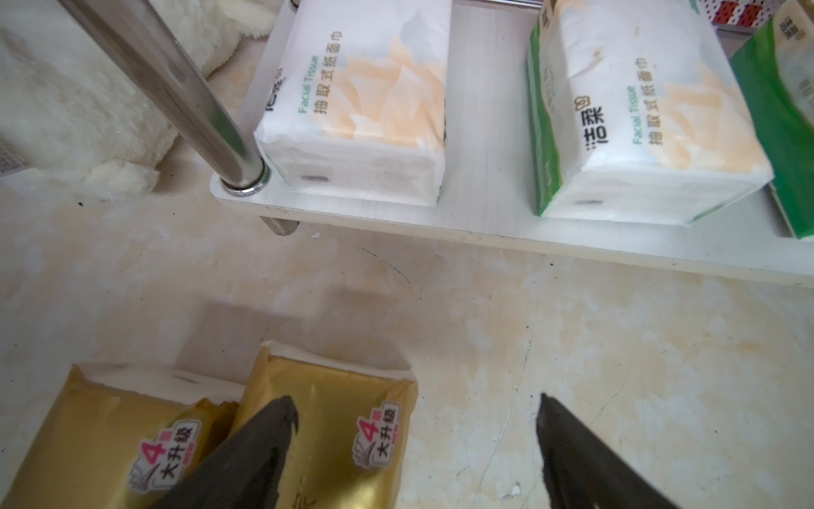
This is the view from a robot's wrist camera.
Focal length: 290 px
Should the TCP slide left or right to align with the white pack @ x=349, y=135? left
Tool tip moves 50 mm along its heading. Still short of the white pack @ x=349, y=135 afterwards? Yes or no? yes
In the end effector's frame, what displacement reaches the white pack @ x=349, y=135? left by 28 mm, then up by 74 mm, then forward by 74 mm
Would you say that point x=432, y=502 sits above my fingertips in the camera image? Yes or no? no
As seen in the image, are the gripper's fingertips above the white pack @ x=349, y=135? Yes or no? no
